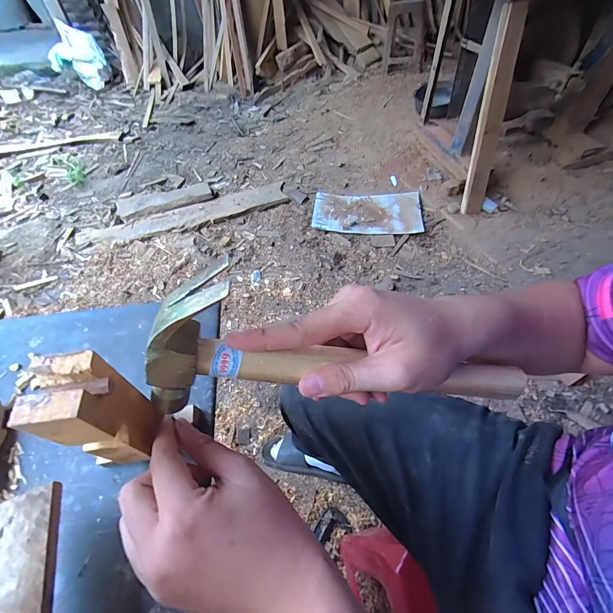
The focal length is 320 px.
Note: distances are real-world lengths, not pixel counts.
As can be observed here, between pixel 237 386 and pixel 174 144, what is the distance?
187.6cm

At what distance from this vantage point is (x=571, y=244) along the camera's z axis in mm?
1336

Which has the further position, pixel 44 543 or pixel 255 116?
pixel 255 116

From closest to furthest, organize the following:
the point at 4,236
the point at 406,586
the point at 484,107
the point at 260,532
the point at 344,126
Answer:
the point at 260,532 → the point at 406,586 → the point at 484,107 → the point at 4,236 → the point at 344,126

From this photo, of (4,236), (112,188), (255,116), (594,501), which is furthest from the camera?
(255,116)

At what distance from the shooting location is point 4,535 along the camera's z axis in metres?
0.191

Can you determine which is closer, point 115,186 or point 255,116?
point 115,186

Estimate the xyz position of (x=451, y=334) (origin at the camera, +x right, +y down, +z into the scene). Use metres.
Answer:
(0.097, 0.019, 0.212)

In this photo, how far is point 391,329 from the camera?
20.0 cm

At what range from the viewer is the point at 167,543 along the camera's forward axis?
170 mm

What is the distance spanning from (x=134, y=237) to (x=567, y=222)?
1.997 metres

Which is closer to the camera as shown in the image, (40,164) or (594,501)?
(594,501)

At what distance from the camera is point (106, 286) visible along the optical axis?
137.5 cm

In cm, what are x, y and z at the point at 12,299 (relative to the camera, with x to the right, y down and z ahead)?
(-121.5, -2.9, 131.8)

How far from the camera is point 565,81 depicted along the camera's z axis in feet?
4.238

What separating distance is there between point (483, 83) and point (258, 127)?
158.1cm

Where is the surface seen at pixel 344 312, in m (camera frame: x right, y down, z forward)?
(0.024, 0.003, 0.199)

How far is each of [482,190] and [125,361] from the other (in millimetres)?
1706

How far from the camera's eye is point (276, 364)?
0.687ft

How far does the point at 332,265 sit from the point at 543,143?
4.473 feet

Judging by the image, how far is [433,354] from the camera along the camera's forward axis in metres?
0.201

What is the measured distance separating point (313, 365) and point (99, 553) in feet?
0.654

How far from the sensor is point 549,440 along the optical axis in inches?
15.81
